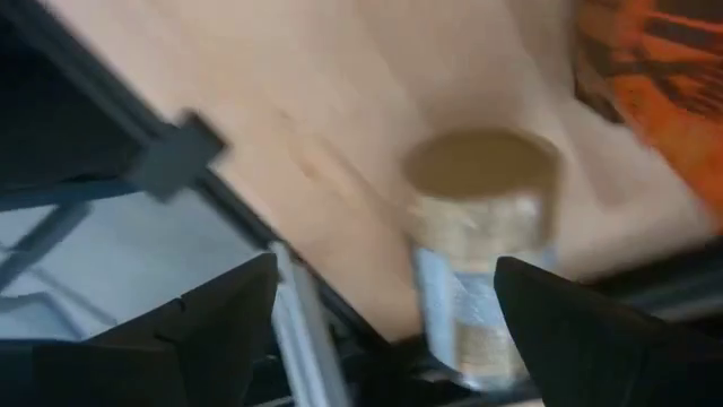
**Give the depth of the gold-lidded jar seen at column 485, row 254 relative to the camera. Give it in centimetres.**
13.2 centimetres from the camera.

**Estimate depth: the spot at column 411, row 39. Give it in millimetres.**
Roughly 142 millimetres from the viewpoint.

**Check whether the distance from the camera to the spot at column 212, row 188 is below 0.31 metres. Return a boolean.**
True

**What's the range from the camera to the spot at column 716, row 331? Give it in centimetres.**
18.1 centimetres from the camera.

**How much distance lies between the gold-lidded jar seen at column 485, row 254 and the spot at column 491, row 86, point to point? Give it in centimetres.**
The distance is about 6.8 centimetres.

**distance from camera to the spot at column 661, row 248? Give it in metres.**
I'd estimate 0.181 metres.

